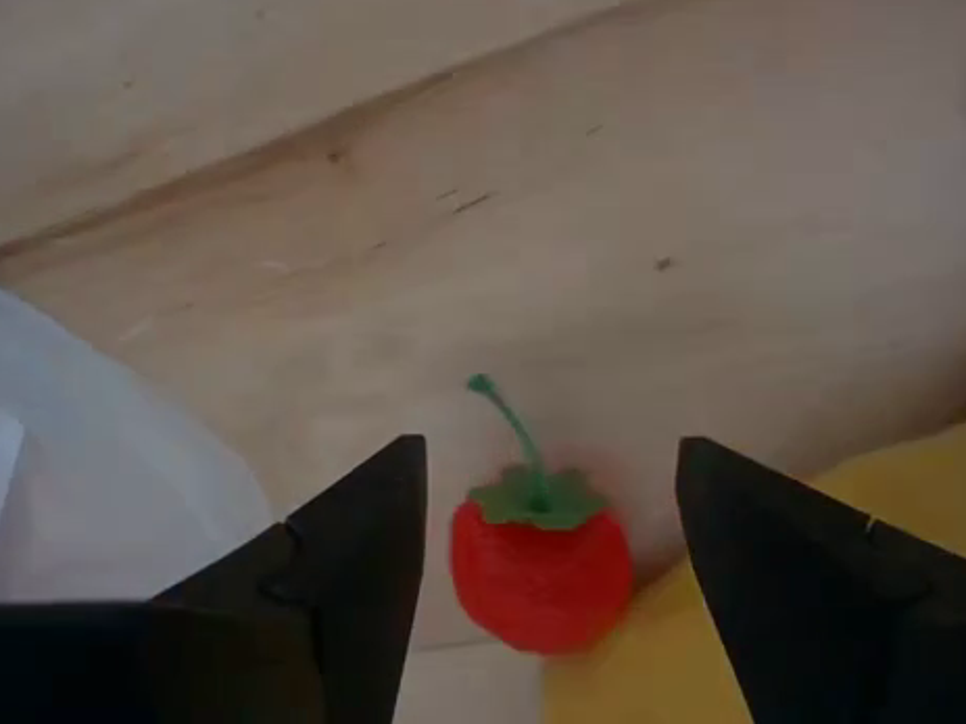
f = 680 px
For avoiding the white strip at pixel [1, 445], which lateral direction is correct for the gripper?
=> Right
To bring the white strip at pixel [1, 445] to the red toy fruit at pixel [539, 549], is the motion to the right or to the left in the image?
=> Right
What's the sideways direction that gets the gripper in line with the green stem at pixel [478, 382]?
=> Left
If the robot picked up the green stem at pixel [478, 382], which way would it have to carry it in the image to reach the red toy fruit at pixel [539, 549], down or up?
=> Down
Is advancing the gripper 4 in too little to take its fingertips up to the green stem at pixel [478, 382]? Write 1 for yes and 0 for no.
=> 0
Moving the gripper 0.35 in ahead, are its fingertips left short of the red toy fruit at pixel [539, 549]? Write 1 for yes and 0 for no.
=> 1
